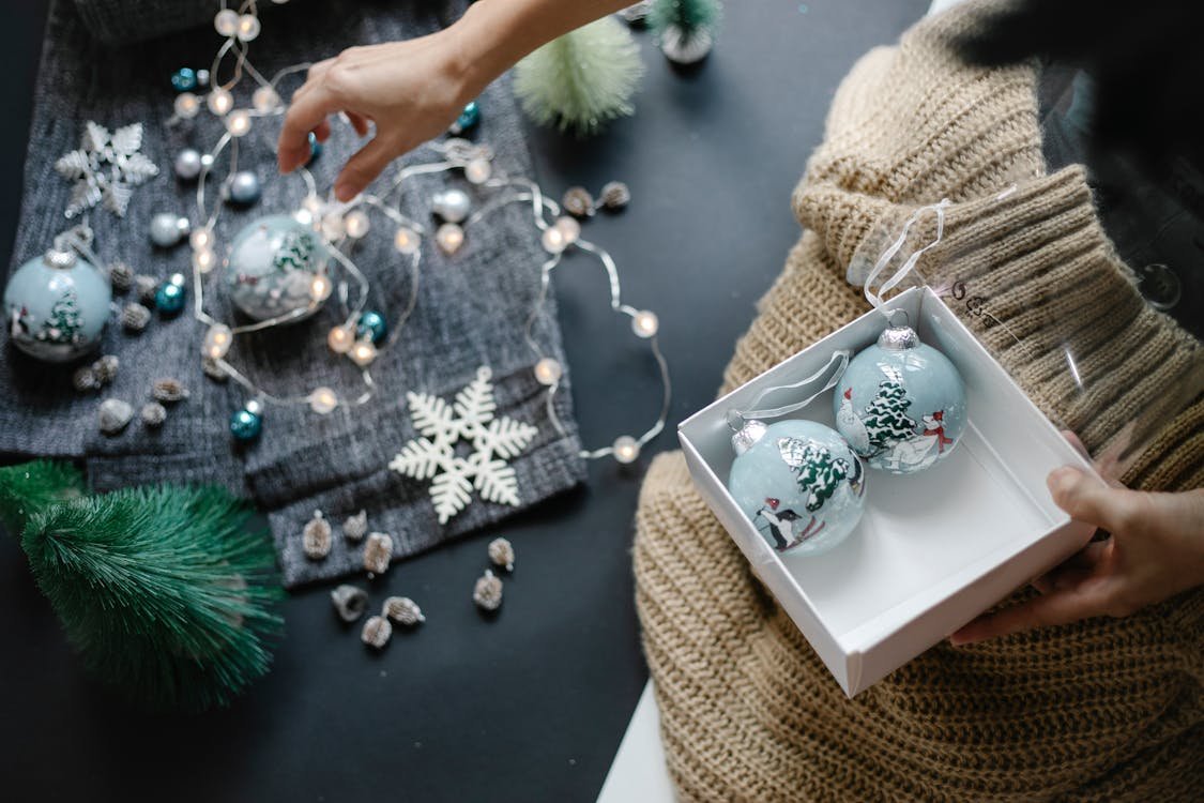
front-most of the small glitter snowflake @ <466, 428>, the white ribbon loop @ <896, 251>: the white ribbon loop
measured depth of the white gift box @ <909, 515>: 87.7 centimeters
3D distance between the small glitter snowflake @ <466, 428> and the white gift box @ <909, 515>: 35.0 centimeters
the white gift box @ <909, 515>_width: 17.1 centimeters
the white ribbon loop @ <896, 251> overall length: 7.2 centimeters
